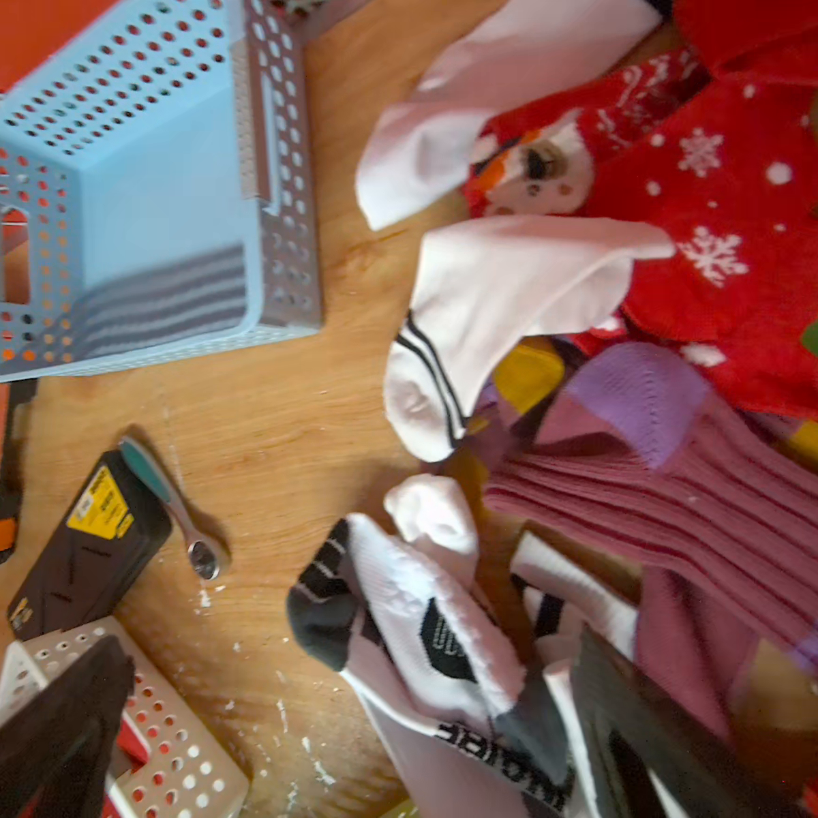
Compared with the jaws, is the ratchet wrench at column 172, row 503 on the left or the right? left
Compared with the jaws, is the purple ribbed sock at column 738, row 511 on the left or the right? right
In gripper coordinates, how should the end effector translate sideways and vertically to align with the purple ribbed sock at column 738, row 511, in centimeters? right: 15.2 centimeters / down: 3.0 centimeters
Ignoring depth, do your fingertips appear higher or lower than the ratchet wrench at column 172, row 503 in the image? lower
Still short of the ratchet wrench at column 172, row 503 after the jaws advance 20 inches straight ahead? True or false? false
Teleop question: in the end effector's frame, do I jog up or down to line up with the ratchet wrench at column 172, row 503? down
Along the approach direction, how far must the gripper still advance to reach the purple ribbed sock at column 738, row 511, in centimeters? 8.2 centimeters
